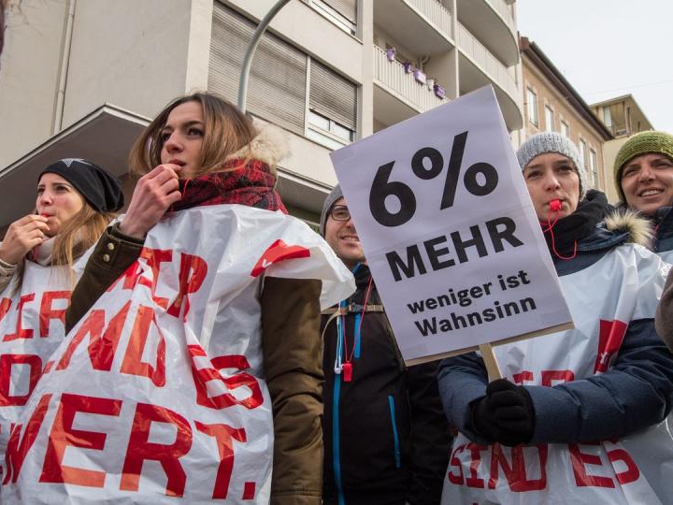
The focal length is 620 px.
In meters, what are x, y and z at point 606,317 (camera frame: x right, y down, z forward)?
(0.88, 0.21, 2.04)

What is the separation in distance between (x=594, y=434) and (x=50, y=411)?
4.90 ft

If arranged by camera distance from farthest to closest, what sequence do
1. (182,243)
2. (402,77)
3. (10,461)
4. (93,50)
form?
1. (402,77)
2. (93,50)
3. (182,243)
4. (10,461)

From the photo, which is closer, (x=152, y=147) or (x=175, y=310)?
(x=175, y=310)

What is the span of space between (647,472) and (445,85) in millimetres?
15775

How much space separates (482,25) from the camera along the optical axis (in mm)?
19226

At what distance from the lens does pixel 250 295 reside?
1.88 meters

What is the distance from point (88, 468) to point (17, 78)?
13.2m

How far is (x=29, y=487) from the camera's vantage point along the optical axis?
1471mm

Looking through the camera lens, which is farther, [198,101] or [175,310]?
[198,101]

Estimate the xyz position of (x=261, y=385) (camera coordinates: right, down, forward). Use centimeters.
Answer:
(-21, 38, 177)

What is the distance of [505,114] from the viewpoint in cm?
1931

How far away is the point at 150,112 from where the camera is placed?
956cm

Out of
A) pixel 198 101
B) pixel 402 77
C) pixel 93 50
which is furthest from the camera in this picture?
pixel 402 77

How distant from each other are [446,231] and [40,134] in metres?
11.9

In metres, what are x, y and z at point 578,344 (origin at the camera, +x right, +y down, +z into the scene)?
(0.79, 0.30, 2.04)

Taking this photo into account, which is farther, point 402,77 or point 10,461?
point 402,77

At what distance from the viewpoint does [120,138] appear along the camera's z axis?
8111 mm

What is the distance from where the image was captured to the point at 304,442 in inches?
67.8

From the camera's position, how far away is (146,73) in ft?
32.4

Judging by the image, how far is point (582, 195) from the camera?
2655mm

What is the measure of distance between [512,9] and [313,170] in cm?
1341

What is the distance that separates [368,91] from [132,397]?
38.7 ft
